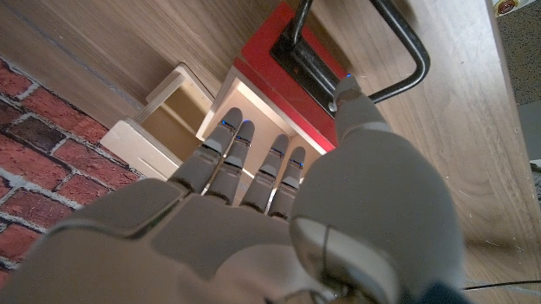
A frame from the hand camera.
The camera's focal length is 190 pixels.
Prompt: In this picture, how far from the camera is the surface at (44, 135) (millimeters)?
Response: 504 millimeters

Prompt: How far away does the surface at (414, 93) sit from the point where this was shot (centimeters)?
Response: 18.6 centimeters

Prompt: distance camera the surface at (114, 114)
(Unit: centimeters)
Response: 48.8 centimeters

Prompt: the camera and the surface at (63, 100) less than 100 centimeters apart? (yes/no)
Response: Yes

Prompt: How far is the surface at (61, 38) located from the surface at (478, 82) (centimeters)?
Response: 56.8 centimeters

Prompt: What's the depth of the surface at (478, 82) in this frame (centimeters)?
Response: 16.1 centimeters

